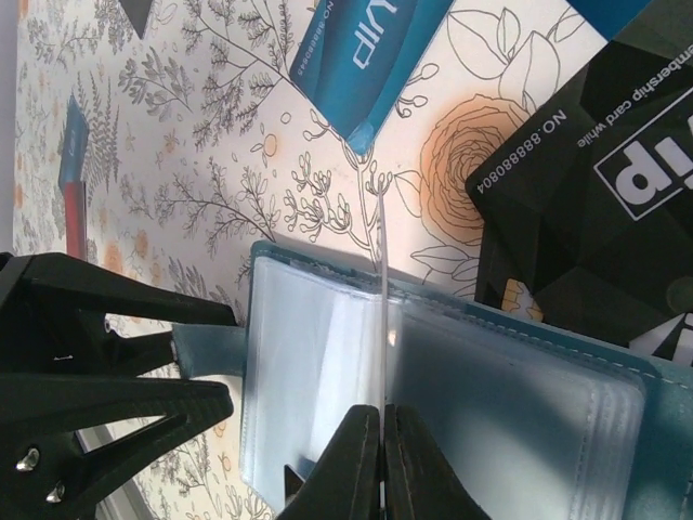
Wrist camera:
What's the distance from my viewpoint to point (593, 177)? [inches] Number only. 3.8
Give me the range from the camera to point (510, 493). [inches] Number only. 4.0
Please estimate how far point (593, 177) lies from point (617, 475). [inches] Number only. 2.4
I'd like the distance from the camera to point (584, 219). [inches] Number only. 3.9
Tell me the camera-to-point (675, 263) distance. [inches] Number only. 3.4
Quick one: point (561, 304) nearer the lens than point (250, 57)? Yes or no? Yes.
